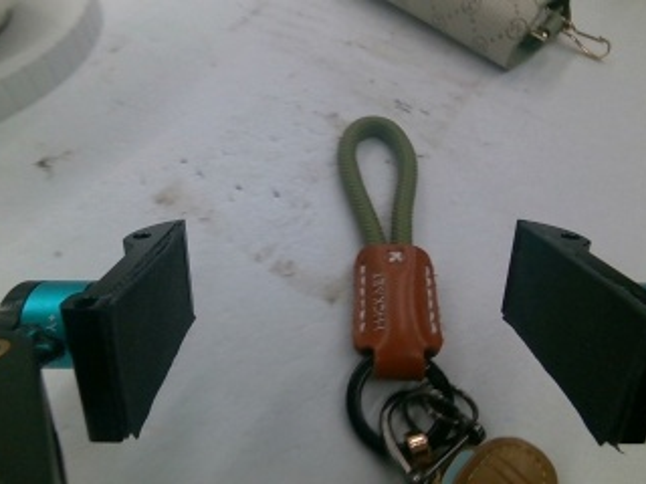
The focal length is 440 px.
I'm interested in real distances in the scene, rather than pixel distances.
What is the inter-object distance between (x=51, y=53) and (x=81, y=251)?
0.100 metres

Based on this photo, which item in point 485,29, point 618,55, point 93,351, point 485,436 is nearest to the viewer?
point 93,351

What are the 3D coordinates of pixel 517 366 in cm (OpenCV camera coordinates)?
(5.6, 3.6, 12.7)

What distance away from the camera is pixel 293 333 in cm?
12.8

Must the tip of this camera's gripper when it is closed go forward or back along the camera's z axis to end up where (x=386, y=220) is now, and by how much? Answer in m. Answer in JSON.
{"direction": "forward", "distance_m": 0.041}

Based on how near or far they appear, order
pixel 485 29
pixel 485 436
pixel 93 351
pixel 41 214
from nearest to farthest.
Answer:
pixel 93 351
pixel 485 436
pixel 41 214
pixel 485 29

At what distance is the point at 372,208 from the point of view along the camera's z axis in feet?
0.493

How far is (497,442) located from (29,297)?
0.108m

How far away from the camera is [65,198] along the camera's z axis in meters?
0.151

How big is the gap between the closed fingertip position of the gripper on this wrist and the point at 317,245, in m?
0.035

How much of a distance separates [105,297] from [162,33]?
0.190m

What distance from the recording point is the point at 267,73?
0.199m

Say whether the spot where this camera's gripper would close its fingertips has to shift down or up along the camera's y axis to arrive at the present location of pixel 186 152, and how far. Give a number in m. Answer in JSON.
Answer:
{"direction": "up", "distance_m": 0.042}

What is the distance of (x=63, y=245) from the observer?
0.141 metres

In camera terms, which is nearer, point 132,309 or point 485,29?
point 132,309

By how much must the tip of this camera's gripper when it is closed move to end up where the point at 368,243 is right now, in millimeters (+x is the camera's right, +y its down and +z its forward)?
(9, -7, 30)

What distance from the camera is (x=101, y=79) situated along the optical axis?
190 mm

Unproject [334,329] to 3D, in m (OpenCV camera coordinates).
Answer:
(0.003, 0.026, 0.130)

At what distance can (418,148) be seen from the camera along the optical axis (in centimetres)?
17.7

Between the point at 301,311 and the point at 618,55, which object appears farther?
the point at 618,55

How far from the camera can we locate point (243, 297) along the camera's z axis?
5.29 inches

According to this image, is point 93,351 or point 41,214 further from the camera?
point 41,214

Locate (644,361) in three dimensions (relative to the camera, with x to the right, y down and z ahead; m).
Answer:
(0.048, 0.018, 0.066)

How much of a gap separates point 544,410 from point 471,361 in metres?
0.022

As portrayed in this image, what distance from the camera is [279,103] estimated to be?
18.8 cm

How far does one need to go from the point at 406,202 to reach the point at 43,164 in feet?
0.442
